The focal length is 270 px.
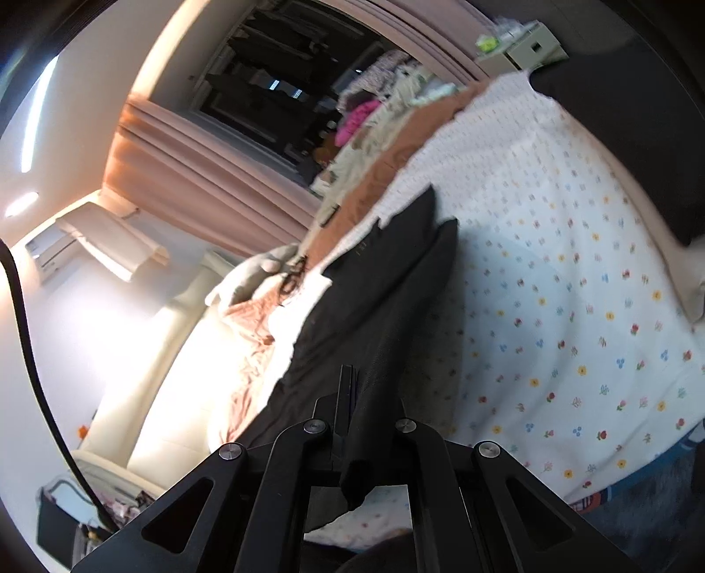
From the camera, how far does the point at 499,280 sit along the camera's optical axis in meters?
0.259

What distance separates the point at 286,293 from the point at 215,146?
1254 mm

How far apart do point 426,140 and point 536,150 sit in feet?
1.719

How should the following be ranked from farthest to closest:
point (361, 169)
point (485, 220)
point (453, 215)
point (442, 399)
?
point (361, 169) → point (453, 215) → point (485, 220) → point (442, 399)

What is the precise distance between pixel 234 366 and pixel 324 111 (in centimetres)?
211.5

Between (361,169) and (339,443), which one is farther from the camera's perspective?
(361,169)

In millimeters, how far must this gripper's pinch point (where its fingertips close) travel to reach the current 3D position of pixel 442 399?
155

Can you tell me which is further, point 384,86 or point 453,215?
point 384,86

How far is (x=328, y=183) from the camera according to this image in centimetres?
168.1

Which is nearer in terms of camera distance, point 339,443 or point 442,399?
point 339,443

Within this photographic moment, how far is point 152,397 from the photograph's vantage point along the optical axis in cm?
106.4

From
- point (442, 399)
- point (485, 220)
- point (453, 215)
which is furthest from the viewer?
point (453, 215)

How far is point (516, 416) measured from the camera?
0.554 feet

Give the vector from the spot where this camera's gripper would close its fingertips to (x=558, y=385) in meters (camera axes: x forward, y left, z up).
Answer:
(0.019, -0.145, -0.022)

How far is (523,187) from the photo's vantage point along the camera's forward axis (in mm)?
285

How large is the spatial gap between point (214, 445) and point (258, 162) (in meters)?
1.721

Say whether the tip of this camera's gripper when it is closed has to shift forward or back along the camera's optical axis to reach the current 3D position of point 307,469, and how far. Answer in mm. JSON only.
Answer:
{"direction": "back", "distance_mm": 60}

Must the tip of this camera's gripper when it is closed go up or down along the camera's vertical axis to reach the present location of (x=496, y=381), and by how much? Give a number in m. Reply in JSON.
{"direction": "down", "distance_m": 0.030}

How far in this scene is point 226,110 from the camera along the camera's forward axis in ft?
6.691

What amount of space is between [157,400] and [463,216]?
4.971 feet

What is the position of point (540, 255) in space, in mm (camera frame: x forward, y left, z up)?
(217, -179, 46)

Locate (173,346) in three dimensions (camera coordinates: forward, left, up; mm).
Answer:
(1340, 1086, -255)

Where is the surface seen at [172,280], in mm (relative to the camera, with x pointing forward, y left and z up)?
(1739, 1407, 175)

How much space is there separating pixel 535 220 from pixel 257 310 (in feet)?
4.019

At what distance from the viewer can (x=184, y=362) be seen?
1.302 metres

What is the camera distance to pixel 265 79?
1598 millimetres

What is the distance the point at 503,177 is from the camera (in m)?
0.347
